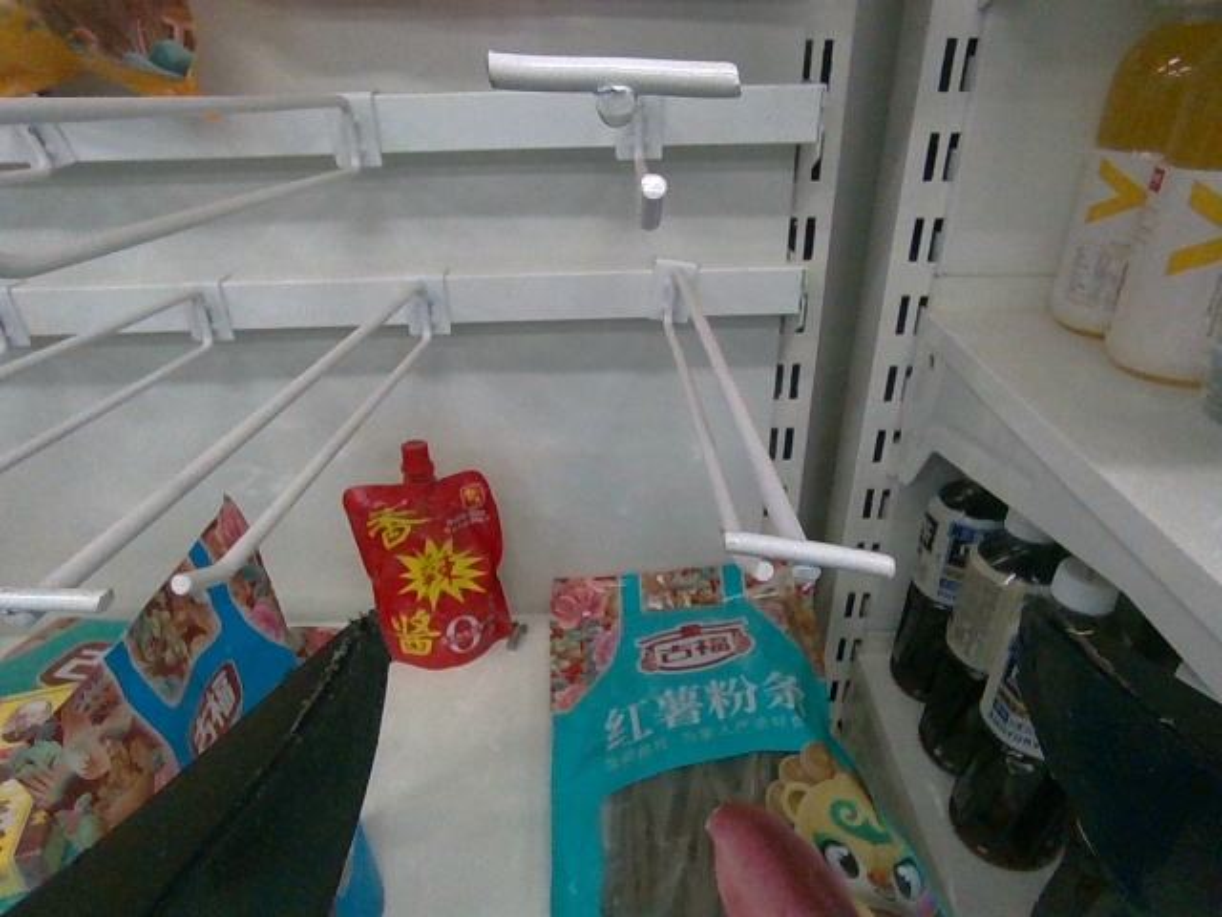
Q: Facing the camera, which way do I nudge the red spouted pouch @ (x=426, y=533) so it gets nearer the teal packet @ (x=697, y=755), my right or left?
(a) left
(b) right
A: (a)
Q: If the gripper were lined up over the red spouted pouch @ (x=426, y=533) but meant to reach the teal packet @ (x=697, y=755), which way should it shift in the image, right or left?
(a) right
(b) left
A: (a)
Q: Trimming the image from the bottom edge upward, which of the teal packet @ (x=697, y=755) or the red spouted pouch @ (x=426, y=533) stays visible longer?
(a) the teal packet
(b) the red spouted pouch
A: (b)
